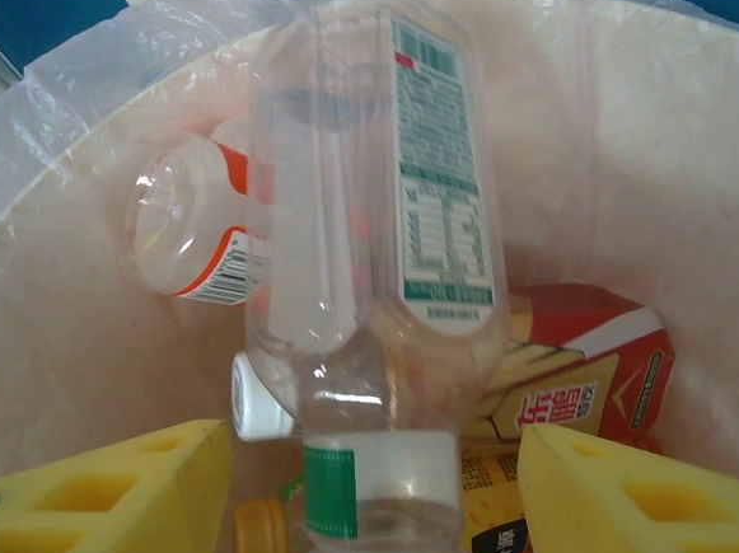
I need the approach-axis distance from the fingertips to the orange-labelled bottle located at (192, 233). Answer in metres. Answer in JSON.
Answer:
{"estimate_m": 0.083}
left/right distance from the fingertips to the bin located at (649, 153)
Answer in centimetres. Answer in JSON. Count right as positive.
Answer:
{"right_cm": 9.9}
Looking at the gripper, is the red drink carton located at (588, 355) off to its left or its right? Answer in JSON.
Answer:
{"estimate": "right"}
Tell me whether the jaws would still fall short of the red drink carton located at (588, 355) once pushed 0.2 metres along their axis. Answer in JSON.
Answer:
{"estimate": false}
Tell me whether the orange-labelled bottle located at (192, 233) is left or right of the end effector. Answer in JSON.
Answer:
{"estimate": "left"}
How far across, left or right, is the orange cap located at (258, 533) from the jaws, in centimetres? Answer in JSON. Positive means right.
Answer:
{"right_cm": -4.1}
